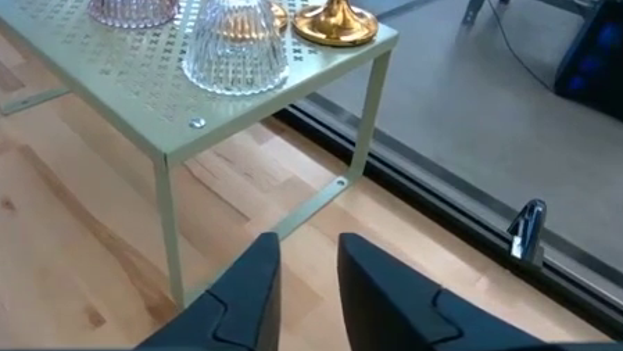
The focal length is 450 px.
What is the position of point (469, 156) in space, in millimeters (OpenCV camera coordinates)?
(655, -80, 1939)

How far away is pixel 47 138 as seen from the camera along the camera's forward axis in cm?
43.7

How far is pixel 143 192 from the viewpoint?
0.404 meters

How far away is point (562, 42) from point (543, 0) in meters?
0.308

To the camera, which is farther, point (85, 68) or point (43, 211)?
point (43, 211)

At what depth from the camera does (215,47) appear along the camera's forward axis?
0.265 m

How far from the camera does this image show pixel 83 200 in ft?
1.267

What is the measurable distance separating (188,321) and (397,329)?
0.032 m

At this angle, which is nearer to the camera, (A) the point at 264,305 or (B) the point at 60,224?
(A) the point at 264,305

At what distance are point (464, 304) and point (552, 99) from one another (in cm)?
261.5

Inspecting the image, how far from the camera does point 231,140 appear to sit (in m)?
0.474

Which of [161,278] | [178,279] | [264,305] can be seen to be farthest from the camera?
[161,278]

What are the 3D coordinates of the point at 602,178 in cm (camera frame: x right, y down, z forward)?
(119.8, 1.3, 194.8)

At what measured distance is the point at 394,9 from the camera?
9.635 ft

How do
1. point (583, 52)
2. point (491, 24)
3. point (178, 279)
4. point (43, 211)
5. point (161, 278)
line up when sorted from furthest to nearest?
1. point (491, 24)
2. point (583, 52)
3. point (43, 211)
4. point (161, 278)
5. point (178, 279)

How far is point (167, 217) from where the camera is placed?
26.3 centimetres

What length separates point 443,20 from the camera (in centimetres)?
290.8

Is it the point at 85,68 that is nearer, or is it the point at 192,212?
the point at 85,68

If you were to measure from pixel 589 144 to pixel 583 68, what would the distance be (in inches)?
16.14

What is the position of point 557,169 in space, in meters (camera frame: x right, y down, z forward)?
(1.013, -0.022, 1.946)

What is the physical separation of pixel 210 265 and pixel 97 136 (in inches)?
7.92

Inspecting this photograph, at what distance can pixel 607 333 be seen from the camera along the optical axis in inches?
14.60

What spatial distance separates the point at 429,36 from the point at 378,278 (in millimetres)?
2836
